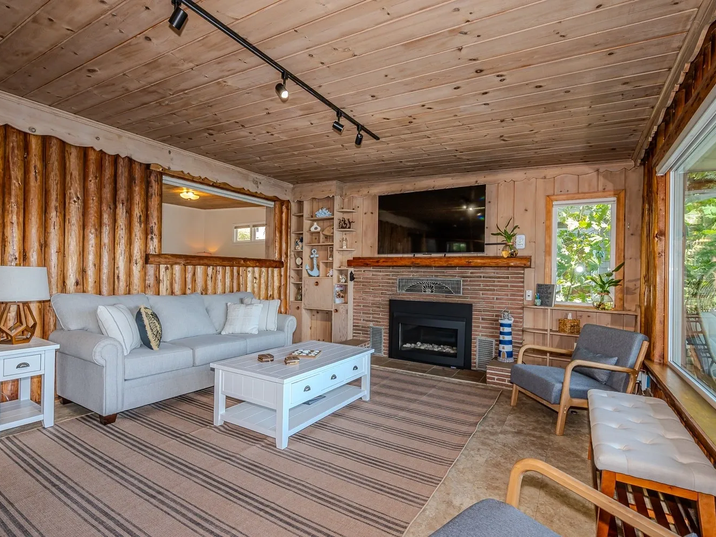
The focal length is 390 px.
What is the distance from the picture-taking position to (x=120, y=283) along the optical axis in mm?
3851

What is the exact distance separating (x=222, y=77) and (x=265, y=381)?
83.2 inches

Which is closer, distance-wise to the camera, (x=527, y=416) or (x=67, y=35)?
(x=67, y=35)

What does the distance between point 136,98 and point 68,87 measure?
1.46ft

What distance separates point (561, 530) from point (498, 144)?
3.29 m

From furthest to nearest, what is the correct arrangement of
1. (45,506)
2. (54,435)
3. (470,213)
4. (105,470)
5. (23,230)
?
(470,213) > (23,230) > (54,435) > (105,470) > (45,506)

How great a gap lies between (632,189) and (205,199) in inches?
249

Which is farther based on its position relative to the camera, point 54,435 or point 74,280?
point 74,280

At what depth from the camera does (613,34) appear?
7.03ft

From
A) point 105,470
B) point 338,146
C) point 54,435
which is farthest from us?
point 338,146

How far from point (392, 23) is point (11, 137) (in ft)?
10.2

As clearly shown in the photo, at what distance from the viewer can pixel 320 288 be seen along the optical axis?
5.77 meters

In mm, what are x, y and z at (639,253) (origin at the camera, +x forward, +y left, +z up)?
(4262, -2965, 157)

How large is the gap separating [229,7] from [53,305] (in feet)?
9.16

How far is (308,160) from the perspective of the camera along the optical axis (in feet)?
15.5

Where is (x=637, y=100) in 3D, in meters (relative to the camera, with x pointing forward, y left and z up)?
(2.92, -2.02, 1.22)

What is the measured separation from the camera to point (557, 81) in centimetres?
267

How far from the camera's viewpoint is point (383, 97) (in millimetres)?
2982

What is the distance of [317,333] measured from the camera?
6142mm

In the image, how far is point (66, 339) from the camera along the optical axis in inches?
120

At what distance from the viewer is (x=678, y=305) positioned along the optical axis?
3029 millimetres

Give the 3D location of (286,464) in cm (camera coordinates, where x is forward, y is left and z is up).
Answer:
(237, 44, -118)

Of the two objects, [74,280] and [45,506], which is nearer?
[45,506]
